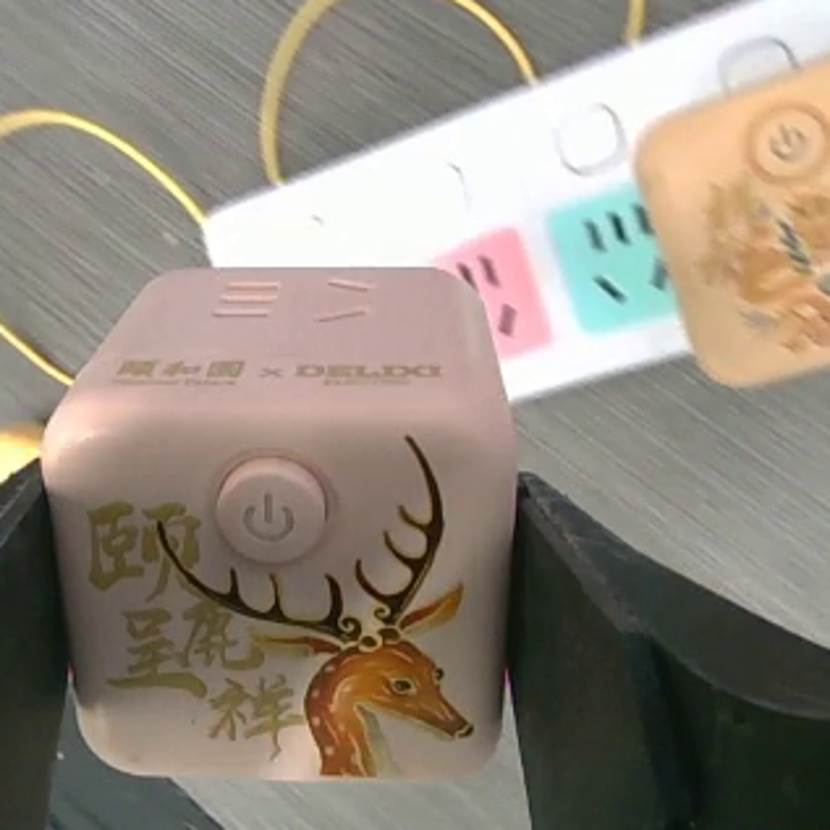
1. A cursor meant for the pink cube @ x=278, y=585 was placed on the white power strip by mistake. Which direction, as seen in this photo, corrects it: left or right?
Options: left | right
left
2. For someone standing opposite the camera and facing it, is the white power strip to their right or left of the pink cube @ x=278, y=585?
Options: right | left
left
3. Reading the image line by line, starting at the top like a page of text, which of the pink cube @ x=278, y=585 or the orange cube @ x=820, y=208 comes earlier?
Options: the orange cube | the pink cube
the orange cube
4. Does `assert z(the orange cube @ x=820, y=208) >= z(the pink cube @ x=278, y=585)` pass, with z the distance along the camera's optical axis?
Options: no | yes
yes
